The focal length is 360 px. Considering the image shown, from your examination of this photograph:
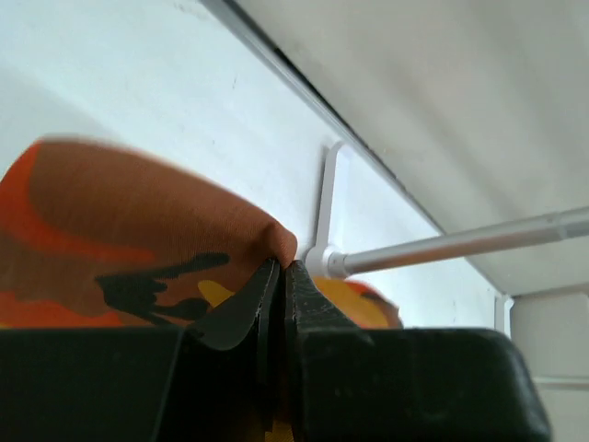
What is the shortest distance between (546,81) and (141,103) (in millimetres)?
474

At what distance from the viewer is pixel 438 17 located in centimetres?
41.0

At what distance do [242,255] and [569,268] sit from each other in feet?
2.790

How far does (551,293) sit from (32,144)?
1026 millimetres

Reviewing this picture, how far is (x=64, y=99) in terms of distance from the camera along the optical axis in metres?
0.300

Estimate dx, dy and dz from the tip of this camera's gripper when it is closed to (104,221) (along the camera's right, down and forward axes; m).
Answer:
(-0.079, -0.018, 0.008)

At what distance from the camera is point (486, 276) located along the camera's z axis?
80.0 centimetres

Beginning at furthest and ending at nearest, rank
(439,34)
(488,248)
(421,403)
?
(439,34) > (488,248) > (421,403)

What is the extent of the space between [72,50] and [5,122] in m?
0.092

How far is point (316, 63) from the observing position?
19.55 inches

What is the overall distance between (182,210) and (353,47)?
1.310ft

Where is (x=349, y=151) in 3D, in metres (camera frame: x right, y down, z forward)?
(0.077, -0.110, 0.530)

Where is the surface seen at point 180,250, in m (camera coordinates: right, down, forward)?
(-0.052, 0.011, 0.161)

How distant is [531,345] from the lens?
0.836 metres

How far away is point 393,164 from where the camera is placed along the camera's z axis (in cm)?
62.1

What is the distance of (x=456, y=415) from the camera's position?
2.9 cm

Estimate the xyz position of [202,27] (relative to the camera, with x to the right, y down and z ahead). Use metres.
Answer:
(-0.111, -0.235, 0.422)

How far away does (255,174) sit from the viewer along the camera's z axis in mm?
421

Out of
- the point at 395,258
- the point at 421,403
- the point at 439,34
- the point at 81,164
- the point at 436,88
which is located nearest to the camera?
the point at 421,403

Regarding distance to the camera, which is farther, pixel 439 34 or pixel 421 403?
pixel 439 34

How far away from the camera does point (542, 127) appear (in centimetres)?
49.5

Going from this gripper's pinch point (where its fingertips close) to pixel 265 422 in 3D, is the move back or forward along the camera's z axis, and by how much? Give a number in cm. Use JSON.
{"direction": "back", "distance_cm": 5.9}

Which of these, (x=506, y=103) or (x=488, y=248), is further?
(x=506, y=103)

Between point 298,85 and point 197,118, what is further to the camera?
point 298,85

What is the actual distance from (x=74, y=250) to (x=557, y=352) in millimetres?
969

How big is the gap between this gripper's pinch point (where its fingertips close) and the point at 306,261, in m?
0.286

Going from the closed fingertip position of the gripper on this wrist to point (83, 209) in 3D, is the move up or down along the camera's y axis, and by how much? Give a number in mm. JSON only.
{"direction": "up", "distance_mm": 24}
